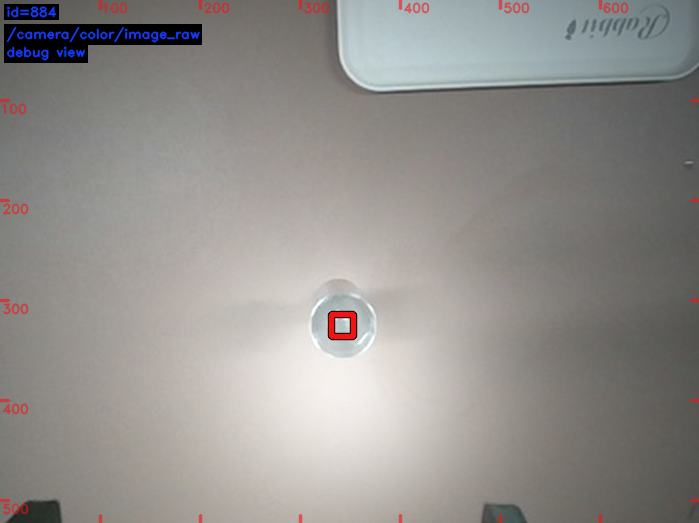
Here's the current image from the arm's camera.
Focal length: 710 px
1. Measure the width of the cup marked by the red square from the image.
I'd put it at 5.0 centimetres.
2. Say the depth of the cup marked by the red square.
I'd estimate 50.8 centimetres.
